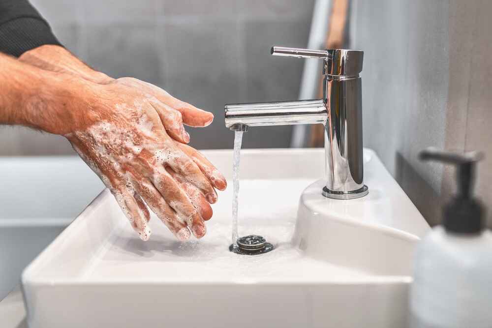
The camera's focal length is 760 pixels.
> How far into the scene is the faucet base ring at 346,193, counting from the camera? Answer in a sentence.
In camera coordinates, the faucet base ring at 346,193 has a depth of 94.3 cm.
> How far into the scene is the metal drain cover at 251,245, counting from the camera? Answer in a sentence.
In camera coordinates, the metal drain cover at 251,245 has a depth of 94.2 cm.
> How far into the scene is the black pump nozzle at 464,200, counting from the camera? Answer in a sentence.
In camera coordinates, the black pump nozzle at 464,200 has a depth of 61.6 cm.
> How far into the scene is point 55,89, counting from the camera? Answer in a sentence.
In camera coordinates, point 55,89 has a depth of 90.2 cm.
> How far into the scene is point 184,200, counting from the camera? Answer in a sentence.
In camera coordinates, point 184,200 has a depth of 90.1 cm.
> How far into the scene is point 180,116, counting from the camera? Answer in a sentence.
In camera coordinates, point 180,116 has a depth of 93.6 cm.
